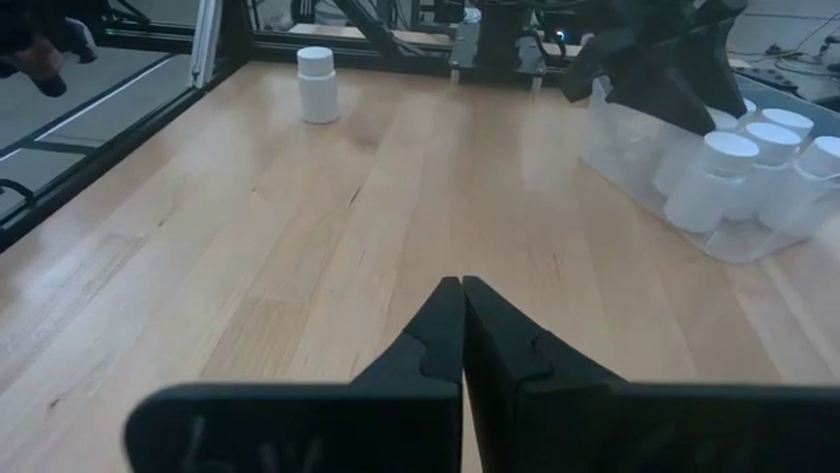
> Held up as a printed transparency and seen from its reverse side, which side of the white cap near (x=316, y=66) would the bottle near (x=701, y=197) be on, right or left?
left
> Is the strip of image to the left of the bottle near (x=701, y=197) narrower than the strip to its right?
no
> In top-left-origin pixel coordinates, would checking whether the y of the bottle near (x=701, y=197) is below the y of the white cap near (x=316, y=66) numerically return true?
no
